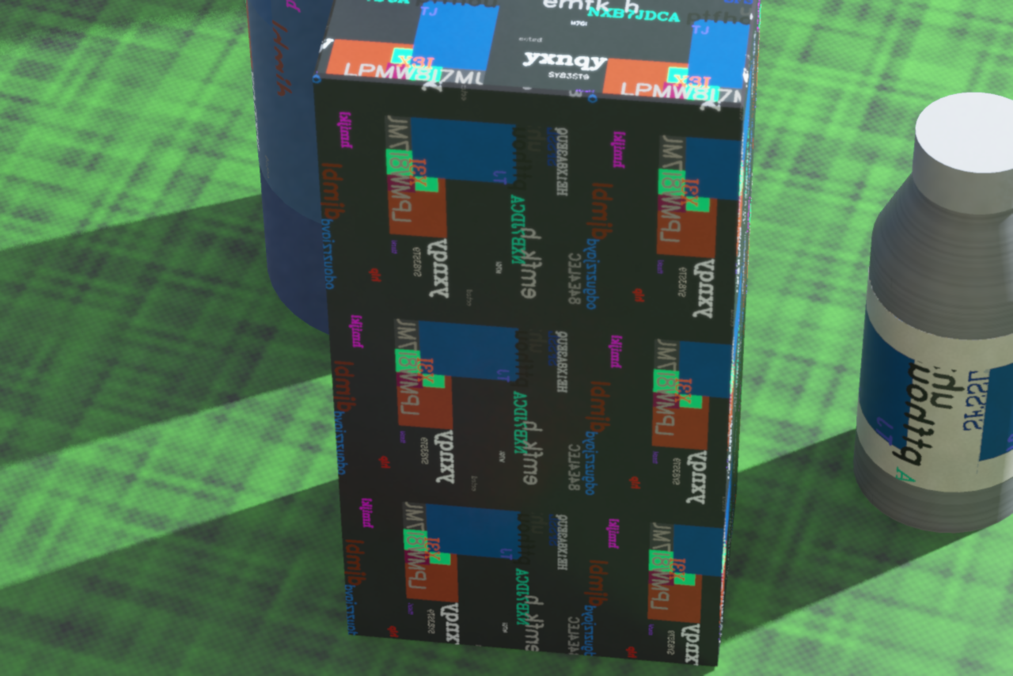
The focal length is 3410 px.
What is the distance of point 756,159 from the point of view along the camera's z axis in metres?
0.983

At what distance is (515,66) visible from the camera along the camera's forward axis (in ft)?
2.392

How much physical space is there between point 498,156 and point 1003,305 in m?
0.151

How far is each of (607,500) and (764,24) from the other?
266 mm

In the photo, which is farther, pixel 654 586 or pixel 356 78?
pixel 654 586

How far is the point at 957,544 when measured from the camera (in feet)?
2.855

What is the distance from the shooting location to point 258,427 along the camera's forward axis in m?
0.904

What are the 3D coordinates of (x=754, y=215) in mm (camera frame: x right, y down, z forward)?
(70, -35, 965)

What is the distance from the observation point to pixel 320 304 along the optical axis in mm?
924

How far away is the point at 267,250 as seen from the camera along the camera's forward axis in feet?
3.090

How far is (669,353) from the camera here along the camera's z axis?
770 mm

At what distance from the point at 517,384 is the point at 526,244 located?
43mm

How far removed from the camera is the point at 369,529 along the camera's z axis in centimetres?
82.2

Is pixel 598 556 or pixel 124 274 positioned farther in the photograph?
pixel 124 274

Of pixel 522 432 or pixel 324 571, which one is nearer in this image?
pixel 522 432

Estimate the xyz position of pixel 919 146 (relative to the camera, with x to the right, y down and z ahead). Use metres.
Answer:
(0.098, -0.046, 0.811)

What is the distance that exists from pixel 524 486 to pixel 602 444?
0.96 inches
